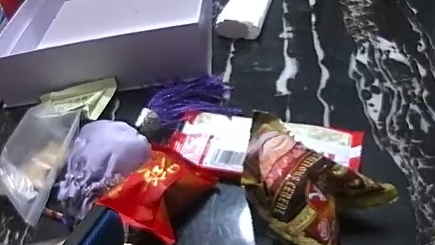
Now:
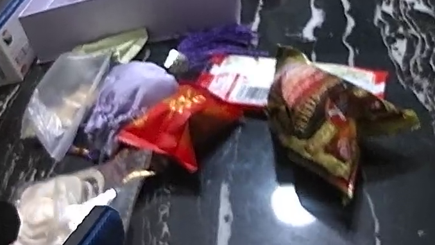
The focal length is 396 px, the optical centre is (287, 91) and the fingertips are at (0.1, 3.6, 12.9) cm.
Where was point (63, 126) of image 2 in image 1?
[35, 189]
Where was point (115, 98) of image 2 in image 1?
[86, 164]
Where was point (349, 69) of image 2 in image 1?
[325, 131]
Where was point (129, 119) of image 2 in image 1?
[102, 187]
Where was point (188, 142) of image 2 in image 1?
[164, 215]
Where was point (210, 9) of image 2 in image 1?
[180, 59]
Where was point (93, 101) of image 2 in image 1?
[65, 164]
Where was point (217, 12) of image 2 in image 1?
[187, 62]
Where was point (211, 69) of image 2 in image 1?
[183, 127]
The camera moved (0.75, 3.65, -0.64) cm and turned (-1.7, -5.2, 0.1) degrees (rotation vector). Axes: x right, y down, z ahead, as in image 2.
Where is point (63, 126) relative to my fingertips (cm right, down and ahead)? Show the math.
In image 1: (35, 189)
Lens distortion: too large to triangulate
Estimated depth ≈ 25.5 cm
Right of the camera ≈ -16.3 cm
Down from the camera ≈ 2.5 cm
From the fingertips = (right, down, depth) - fingertips = (-16.3, 2.5, 25.5) - (0.1, 3.6, 12.9) = (-16.4, -1.1, 12.6) cm
Between the fingers? no
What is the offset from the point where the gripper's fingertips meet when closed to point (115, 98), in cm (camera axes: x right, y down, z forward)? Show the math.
In image 1: (86, 164)
Lens distortion: too large to triangulate
Estimated depth ≈ 25.3 cm
Right of the camera ≈ -11.8 cm
Down from the camera ≈ 0.4 cm
From the fingertips = (right, down, depth) - fingertips = (-11.8, 0.4, 25.3) - (0.1, 3.6, 12.9) = (-11.9, -3.2, 12.4) cm
Between the fingers? no
